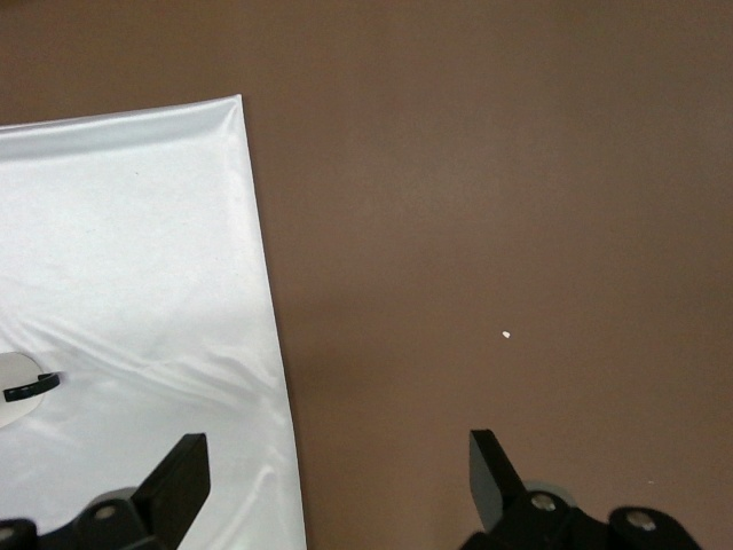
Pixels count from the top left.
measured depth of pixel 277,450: 60 cm.
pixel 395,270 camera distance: 58 cm.
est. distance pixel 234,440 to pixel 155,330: 18 cm.
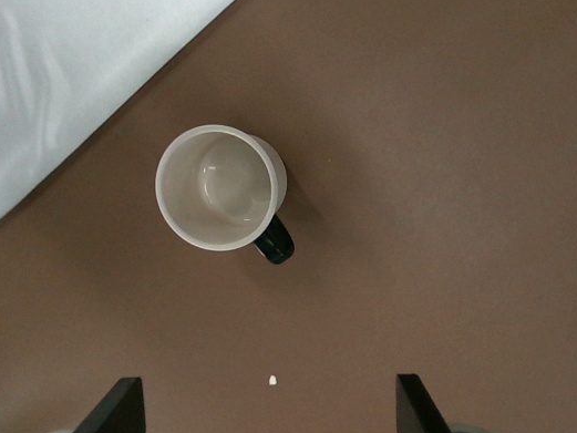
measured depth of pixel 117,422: 13 cm.
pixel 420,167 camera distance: 39 cm.
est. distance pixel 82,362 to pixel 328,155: 34 cm.
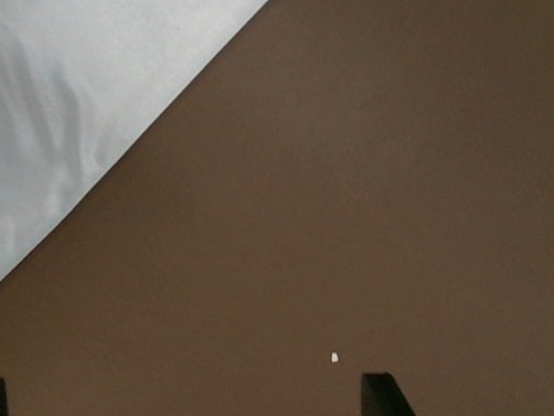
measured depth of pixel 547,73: 60 cm.
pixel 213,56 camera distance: 54 cm.
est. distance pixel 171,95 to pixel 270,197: 14 cm.
